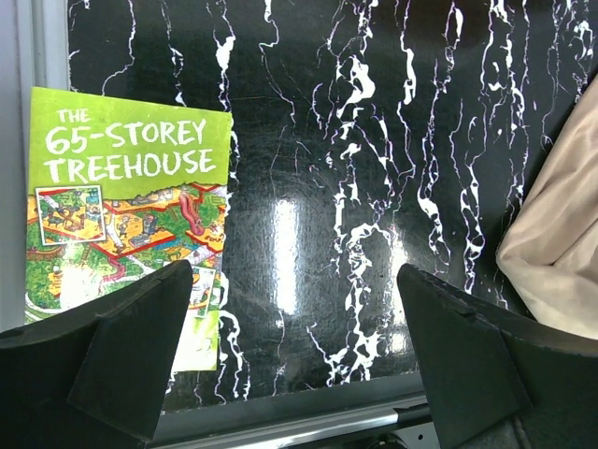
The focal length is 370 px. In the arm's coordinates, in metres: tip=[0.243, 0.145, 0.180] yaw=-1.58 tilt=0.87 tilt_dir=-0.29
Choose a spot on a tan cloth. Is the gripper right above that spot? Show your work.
Tan cloth: at (547, 254)
Spot straight below the gripper: (234, 242)
Error right in the picture ≈ 0.341 m
Error up in the picture ≈ -0.017 m
Picture right, in the arm's axes = (cos(yaw), sin(yaw)) = (cos(-1.58), sin(-1.58)) = (-0.009, -1.000)
Picture up, in the arm's axes = (-sin(yaw), cos(yaw)) = (1.000, -0.009)
Move = error right × picture right + error up × picture up = 0.341 × (-0.009, -1.000) + (-0.017) × (1.000, -0.009) = (-0.020, -0.341) m
Goal = tip + move = (0.243, 0.145) + (-0.020, -0.341) = (0.223, -0.196) m
Distance to move = √((-0.020)² + (-0.341)²) = 0.342 m
Lined up (within 0.02 m)? 0.342 ≥ 0.02, so no
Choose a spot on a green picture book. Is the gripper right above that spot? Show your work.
Green picture book: at (129, 175)
Spot straight below the gripper: (234, 242)
Error right in the picture ≈ -0.078 m
Error up in the picture ≈ 0.051 m
Picture right, in the arm's axes = (cos(yaw), sin(yaw)) = (cos(-1.58), sin(-1.58)) = (-0.009, -1.000)
Picture up, in the arm's axes = (-sin(yaw), cos(yaw)) = (1.000, -0.009)
Move = error right × picture right + error up × picture up = -0.078 × (-0.009, -1.000) + 0.051 × (1.000, -0.009) = (0.052, 0.078) m
Goal = tip + move = (0.243, 0.145) + (0.052, 0.078) = (0.295, 0.223) m
Distance to move = √(0.052² + 0.078²) = 0.094 m
Lined up (within 0.02 m)? 0.094 ≥ 0.02, so no
